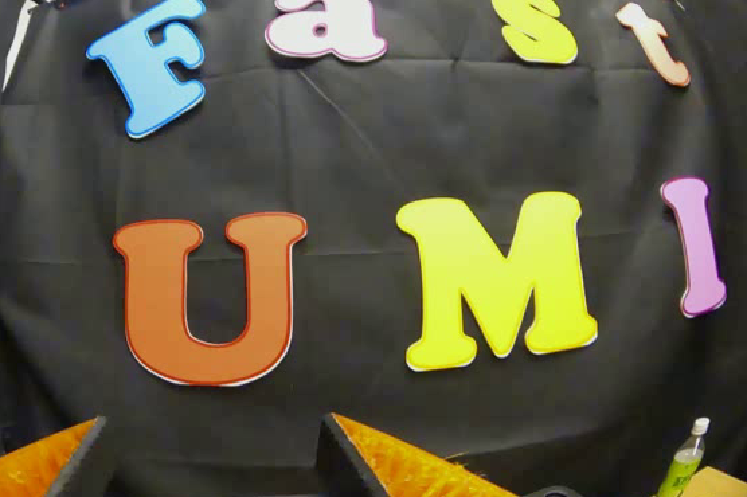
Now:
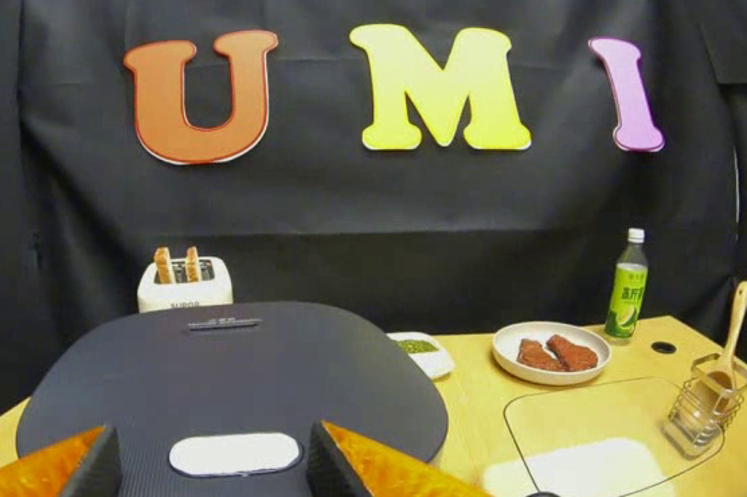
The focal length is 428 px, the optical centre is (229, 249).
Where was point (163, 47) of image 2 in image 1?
[162, 228]
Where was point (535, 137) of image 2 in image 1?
[602, 327]
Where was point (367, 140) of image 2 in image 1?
[412, 360]
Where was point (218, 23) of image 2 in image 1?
[232, 197]
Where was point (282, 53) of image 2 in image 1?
[312, 245]
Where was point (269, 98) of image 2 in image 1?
[293, 308]
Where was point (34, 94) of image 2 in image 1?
[4, 270]
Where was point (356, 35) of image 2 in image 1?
[404, 217]
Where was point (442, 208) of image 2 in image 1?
[494, 430]
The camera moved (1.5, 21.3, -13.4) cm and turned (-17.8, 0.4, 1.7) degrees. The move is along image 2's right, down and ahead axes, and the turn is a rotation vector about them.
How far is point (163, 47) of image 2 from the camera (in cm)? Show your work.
Same point in image 1: (162, 228)
Lens distortion: too large to triangulate
Depth ≈ 76.2 cm
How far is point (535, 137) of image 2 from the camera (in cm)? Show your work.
Same point in image 1: (602, 327)
Lens distortion: too large to triangulate
Depth ≈ 63.8 cm
